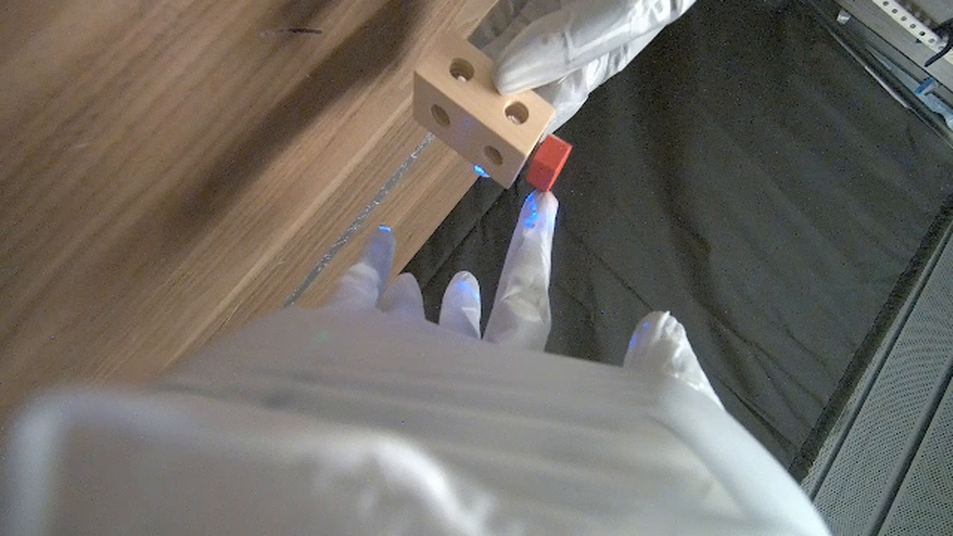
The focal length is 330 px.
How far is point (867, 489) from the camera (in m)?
1.125
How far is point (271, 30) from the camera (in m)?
0.173
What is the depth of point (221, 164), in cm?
19.6
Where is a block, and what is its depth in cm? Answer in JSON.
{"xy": [487, 124], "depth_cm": 12.5}
